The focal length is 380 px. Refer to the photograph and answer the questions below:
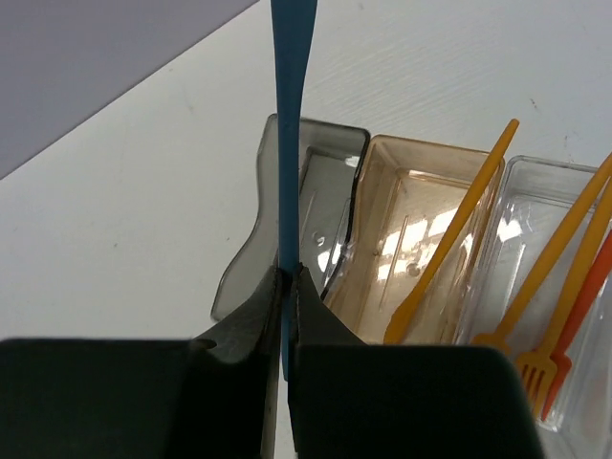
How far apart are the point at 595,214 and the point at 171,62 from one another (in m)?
0.412

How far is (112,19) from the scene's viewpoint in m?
0.352

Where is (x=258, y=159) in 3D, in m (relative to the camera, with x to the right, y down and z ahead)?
(-0.036, -0.057, 0.280)

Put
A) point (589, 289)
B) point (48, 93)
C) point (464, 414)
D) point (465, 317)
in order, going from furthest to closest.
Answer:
point (48, 93)
point (465, 317)
point (589, 289)
point (464, 414)

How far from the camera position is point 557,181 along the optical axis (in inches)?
8.60

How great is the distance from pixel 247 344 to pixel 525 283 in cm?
20.8

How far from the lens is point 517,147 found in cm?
26.4

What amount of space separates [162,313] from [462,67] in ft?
1.162

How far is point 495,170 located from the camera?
8.40 inches

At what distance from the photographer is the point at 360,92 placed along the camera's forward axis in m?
0.317

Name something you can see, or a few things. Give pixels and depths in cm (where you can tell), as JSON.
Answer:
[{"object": "orange utensil", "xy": [456, 229], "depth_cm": 23.1}, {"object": "thin blue utensil", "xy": [290, 115]}, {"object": "clear bin", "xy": [535, 249]}, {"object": "smoky dark bin", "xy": [320, 191], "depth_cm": 32.4}, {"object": "amber bin", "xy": [411, 239], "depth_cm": 29.0}]

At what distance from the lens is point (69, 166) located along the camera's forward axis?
469mm

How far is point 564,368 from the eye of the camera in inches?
9.12

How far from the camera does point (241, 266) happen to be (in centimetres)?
29.6

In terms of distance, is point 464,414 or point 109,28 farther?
point 109,28

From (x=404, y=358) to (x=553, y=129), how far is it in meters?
0.288

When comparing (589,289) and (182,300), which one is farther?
(182,300)

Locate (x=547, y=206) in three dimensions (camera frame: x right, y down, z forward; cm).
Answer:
(16.4, -2.0, 25.3)
